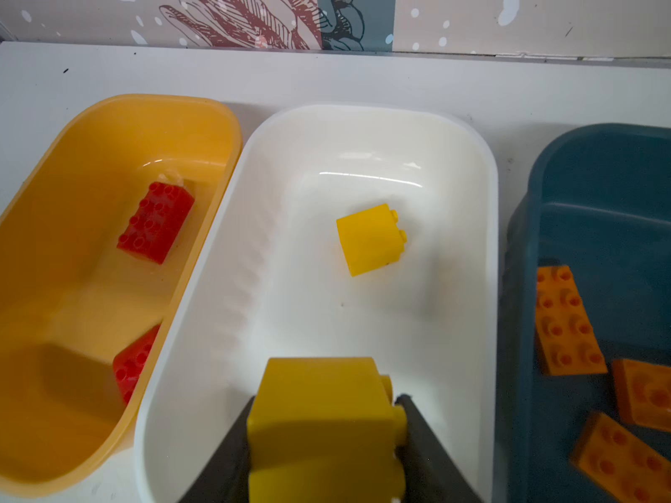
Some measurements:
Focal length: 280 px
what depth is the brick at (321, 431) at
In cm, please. 7.4 cm
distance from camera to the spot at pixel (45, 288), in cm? 22.3 cm
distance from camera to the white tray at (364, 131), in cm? 21.2 cm
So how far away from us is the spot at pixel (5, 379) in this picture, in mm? 200 mm
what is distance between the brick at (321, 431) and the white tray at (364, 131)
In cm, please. 19.0 cm
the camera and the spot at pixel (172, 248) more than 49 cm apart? no
